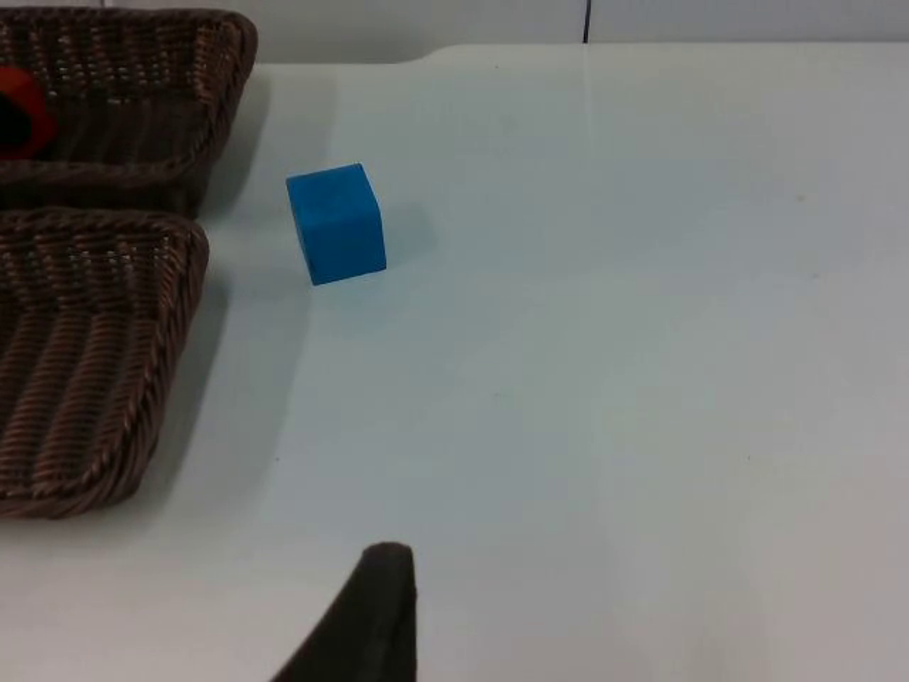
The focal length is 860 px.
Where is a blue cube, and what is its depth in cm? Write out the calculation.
Location: (333, 202)
Edge pixels: (326, 170), (351, 277)
Apparent size = sqrt((351 - 326)^2 + (277 - 170)^2) = 110 px
Physical size ≈ 6.7 cm
Depth = focal length * physical size / apparent size = 860 * 6.7 / 110 = 52.4 cm
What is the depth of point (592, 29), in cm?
71.3
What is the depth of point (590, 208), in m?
0.588
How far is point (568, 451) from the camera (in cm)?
46.1
